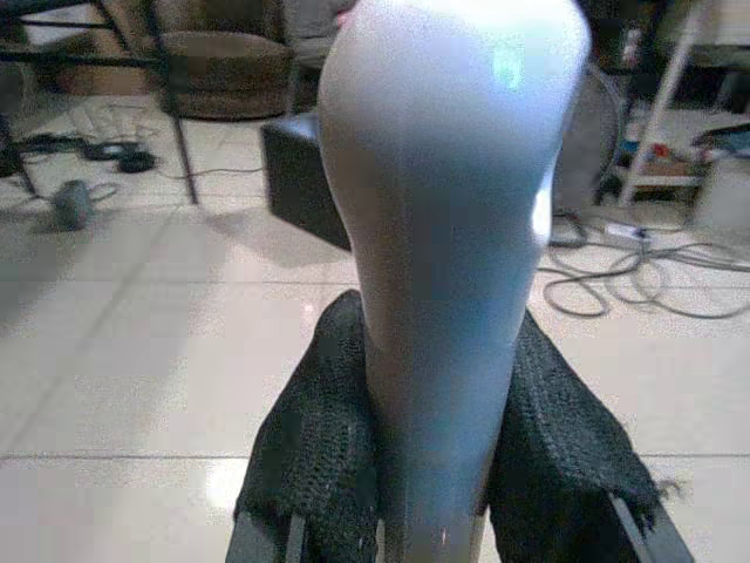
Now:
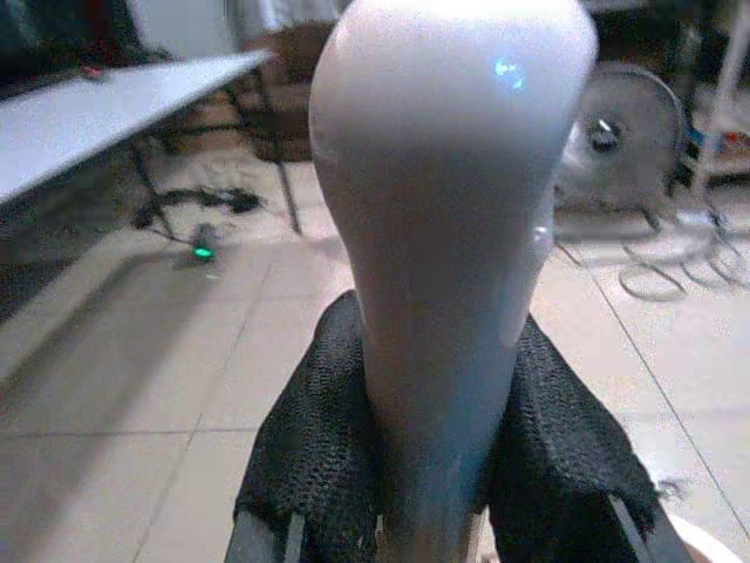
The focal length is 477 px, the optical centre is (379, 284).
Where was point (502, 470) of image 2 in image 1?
on the gripper
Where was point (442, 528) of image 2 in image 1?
on the gripper
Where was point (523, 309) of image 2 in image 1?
on the gripper
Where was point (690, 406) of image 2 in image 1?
hidden
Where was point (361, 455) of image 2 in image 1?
on the gripper
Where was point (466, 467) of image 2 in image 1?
on the gripper
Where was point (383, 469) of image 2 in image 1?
on the gripper
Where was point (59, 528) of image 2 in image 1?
out of view
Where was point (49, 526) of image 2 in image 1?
out of view
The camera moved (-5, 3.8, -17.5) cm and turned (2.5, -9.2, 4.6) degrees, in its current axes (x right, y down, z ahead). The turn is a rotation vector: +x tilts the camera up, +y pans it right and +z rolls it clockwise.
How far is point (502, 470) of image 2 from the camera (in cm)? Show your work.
Match in image 1: it moves with the camera, so can't triangulate
Estimated depth ≈ 6.4 cm
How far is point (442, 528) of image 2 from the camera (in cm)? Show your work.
Match in image 1: it moves with the camera, so can't triangulate
Estimated depth ≈ 7.2 cm
